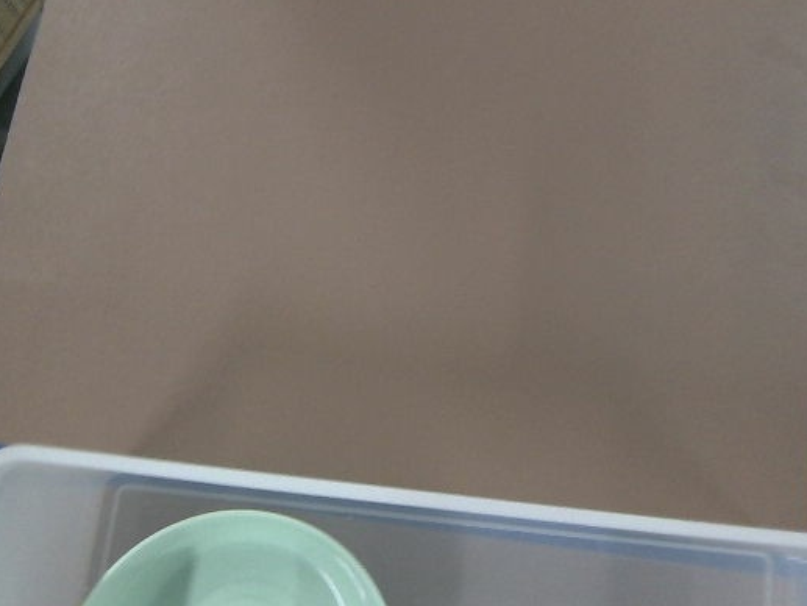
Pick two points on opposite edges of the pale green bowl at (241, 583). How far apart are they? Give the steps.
Actual size: about 10.6 cm
Edges: (99, 584), (373, 584)
Size in pixels = 373 - 99 = 274 px
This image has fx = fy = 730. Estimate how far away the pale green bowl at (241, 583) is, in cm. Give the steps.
Depth = focal length * actual size / size in pixels = 730 * 10.6 / 274 = 28.2 cm
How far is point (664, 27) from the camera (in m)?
0.378
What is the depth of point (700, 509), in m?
0.328
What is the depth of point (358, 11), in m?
0.365
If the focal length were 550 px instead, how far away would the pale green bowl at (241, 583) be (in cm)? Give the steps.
Depth = focal length * actual size / size in pixels = 550 * 10.6 / 274 = 21.3 cm
